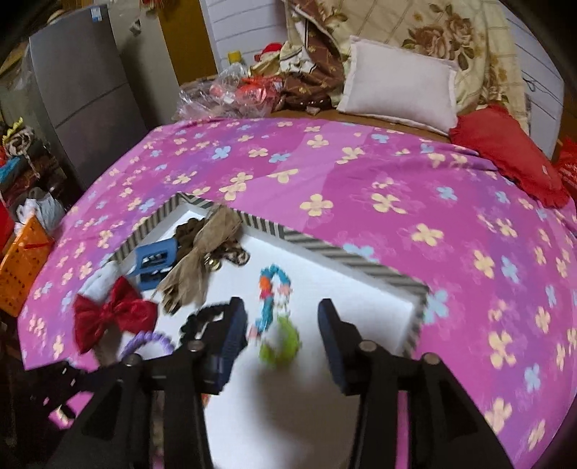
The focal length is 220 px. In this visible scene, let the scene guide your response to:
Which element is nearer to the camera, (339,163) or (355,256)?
(355,256)

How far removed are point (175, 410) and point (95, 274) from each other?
0.821 feet

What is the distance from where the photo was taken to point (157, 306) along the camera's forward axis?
0.699 feet

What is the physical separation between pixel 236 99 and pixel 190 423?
34.13 inches

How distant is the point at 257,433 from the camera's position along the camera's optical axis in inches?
4.99

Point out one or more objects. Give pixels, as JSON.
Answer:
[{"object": "multicolour flower-bead bracelet", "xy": [273, 310]}]

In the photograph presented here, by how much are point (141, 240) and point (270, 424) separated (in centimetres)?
26.8

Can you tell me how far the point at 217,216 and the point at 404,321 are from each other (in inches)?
8.23

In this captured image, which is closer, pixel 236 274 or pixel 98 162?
pixel 236 274

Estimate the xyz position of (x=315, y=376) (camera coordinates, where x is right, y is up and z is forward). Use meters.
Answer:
(0.029, -0.103, 0.152)

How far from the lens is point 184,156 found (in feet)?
1.546

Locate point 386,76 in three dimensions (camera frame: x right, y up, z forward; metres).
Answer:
(0.352, 0.555, 0.493)

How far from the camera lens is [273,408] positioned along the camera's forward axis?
14.0 cm

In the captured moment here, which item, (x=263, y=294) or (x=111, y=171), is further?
(x=111, y=171)

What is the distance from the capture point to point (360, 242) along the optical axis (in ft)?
0.764

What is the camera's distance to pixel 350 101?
57.7cm

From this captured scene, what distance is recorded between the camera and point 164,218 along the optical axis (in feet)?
0.928

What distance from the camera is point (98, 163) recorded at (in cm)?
87.7
